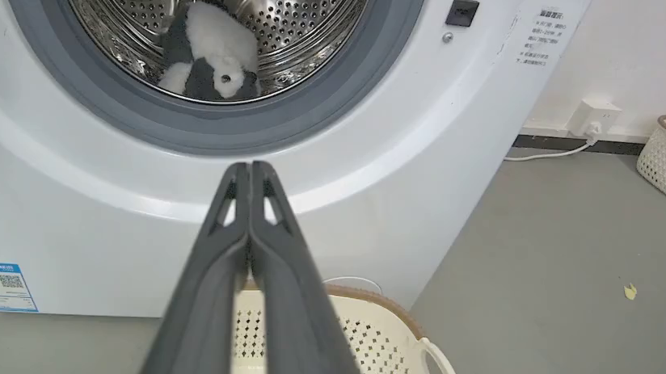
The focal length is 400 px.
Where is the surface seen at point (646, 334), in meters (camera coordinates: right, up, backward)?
(0.532, -0.252, -0.785)

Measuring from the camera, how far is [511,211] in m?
0.958

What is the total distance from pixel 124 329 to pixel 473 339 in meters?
0.533

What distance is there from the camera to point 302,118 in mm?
382

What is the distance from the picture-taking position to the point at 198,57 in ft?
1.692

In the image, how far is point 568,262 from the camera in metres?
0.881

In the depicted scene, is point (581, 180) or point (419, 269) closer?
point (419, 269)

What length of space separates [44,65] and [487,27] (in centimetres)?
38.5

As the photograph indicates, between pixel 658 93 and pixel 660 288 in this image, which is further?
pixel 658 93

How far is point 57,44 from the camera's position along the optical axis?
0.934ft

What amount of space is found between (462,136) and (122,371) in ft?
1.660

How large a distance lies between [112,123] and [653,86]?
4.351 ft

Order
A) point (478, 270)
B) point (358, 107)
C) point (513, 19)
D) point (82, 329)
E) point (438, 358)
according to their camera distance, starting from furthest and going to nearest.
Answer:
point (478, 270) → point (82, 329) → point (438, 358) → point (358, 107) → point (513, 19)

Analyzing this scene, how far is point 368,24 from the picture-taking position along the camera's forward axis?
1.171 ft

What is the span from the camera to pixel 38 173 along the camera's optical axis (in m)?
0.341

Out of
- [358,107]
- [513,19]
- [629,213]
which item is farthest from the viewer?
[629,213]

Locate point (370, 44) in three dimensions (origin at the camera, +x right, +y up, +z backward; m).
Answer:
(0.032, 0.127, -0.352)

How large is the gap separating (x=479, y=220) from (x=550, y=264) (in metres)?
0.146

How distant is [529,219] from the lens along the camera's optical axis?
3.120 ft

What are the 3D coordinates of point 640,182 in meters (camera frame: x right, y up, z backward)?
(0.803, 0.015, -1.184)

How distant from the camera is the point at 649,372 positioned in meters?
0.726

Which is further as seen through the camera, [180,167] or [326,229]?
[326,229]

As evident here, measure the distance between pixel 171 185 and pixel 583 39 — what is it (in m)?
1.016
